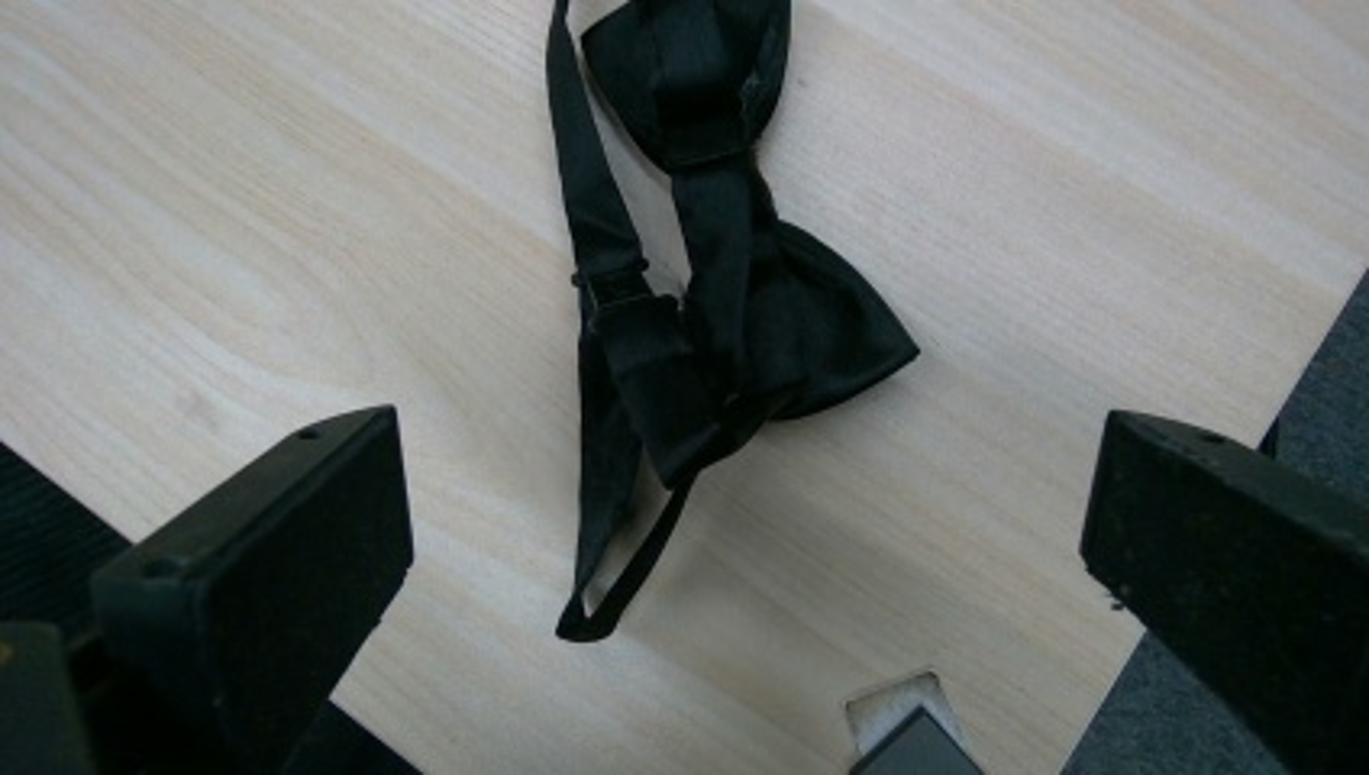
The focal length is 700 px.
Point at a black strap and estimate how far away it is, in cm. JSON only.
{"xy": [782, 337], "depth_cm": 12.9}
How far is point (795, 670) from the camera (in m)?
0.14
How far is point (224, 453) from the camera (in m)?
0.16
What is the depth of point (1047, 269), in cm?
14.9
